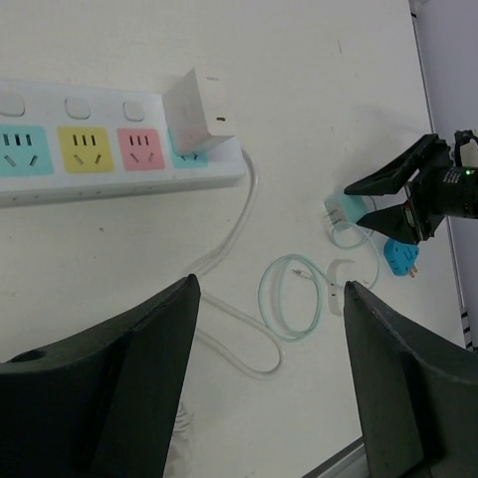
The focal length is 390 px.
[request] If the arm swaps the places of the switch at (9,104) and the white charger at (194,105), which way does the switch travel in the image, left or right? Format: JSON
[reply] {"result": "right"}
[request] If you subtract the horizontal image position of the white charger from that of the power strip, measured from the left edge, is the result positive? Format: JSON
[reply] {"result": "no"}
